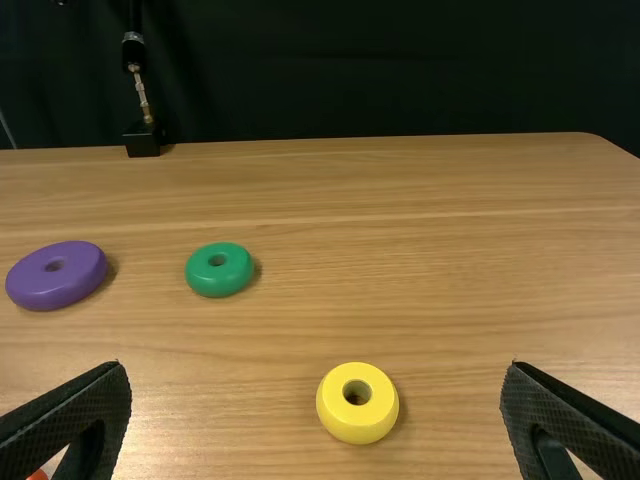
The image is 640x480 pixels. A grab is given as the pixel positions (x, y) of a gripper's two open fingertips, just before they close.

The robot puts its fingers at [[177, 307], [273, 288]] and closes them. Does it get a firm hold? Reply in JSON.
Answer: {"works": false, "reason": "slips"}

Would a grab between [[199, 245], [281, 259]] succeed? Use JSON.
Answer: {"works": false, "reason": "slips"}

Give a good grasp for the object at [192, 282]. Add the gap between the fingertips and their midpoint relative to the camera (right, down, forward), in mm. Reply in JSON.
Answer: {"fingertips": [[175, 285], [265, 265]], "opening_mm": 78, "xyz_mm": [-80, 30, 339]}

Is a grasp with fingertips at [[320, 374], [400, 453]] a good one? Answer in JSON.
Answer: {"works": true}

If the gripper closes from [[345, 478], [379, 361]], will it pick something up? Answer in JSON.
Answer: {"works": true}

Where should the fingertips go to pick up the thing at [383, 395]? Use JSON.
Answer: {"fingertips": [[300, 403], [414, 418]]}

